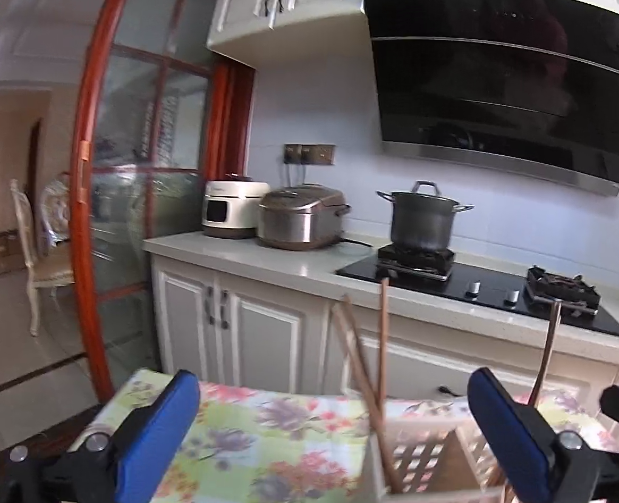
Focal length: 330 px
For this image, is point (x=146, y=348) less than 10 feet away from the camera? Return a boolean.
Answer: True
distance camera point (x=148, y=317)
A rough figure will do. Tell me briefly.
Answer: I'd say 5 feet.
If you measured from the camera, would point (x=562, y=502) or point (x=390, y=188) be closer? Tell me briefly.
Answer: I'd say point (x=562, y=502).
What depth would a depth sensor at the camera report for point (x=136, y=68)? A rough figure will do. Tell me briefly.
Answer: I'd say 4 feet.
